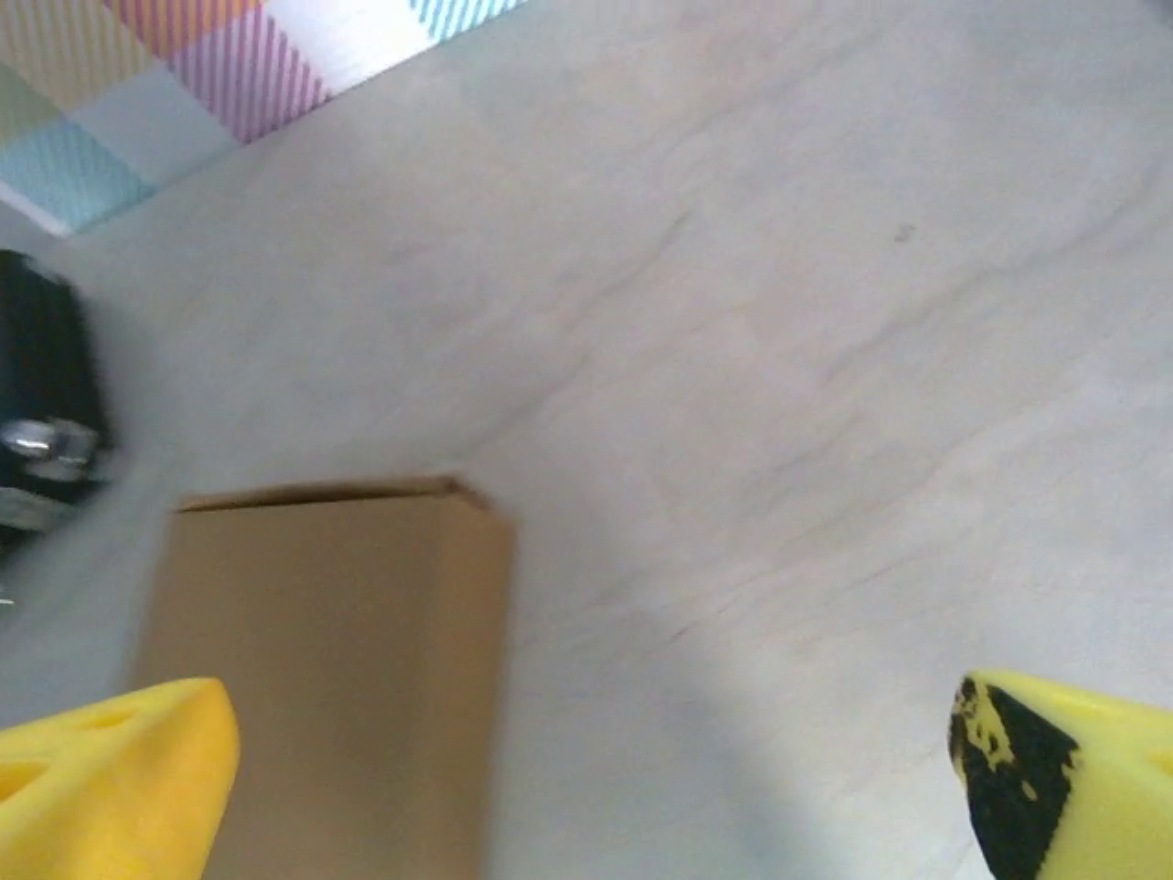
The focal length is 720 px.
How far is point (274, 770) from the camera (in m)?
0.29
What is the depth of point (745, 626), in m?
0.30
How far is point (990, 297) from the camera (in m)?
0.31
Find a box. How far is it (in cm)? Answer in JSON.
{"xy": [343, 605], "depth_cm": 30.4}
